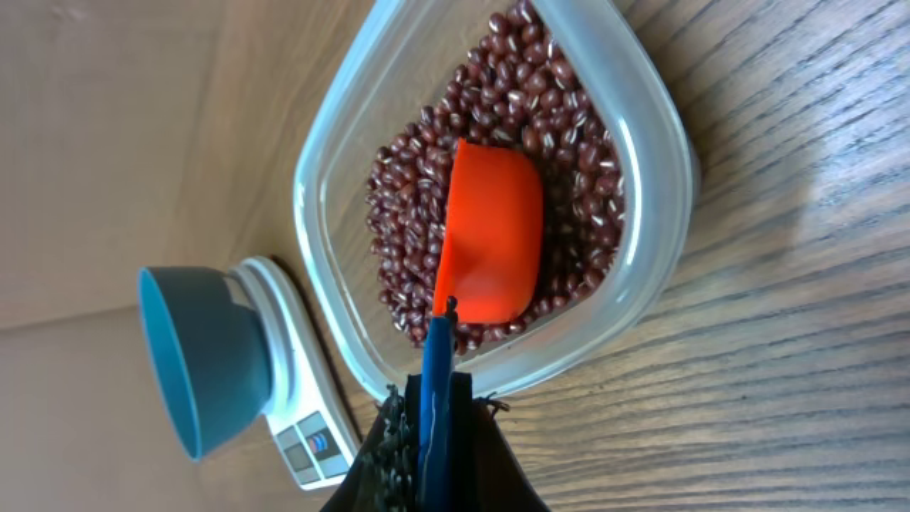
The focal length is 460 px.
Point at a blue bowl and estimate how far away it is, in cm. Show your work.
Location: (201, 320)
Edge pixels: (183, 268), (234, 436)
Size in pixels = √((234 - 183)² + (436 - 268)²) = 176 px
Actual size ≈ 13.9 cm
Depth = focal length × actual size / size in pixels = 460 × 13.9 / 176 = 36.3 cm
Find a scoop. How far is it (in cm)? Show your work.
Location: (494, 218)
Edge pixels: (480, 321), (505, 149)
Size in pixels = √((505 - 480)² + (321 - 149)²) = 174 px
Actual size ≈ 5.5 cm
Depth = focal length × actual size / size in pixels = 460 × 5.5 / 174 = 14.5 cm
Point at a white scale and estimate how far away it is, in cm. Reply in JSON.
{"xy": [304, 411], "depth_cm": 39.2}
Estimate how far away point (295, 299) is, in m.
0.394
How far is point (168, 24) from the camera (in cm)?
42.5
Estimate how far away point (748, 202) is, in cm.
14.3
